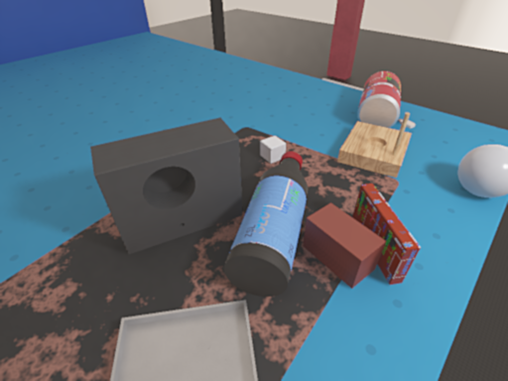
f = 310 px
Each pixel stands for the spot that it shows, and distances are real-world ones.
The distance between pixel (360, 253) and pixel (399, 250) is 3.5cm.
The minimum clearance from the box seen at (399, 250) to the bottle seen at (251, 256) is 5.6cm.
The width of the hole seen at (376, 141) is 2.9cm.
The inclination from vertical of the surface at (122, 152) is 90 deg.
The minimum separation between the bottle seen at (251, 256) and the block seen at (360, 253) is 0.5cm.
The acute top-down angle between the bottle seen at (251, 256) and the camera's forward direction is 16 deg.
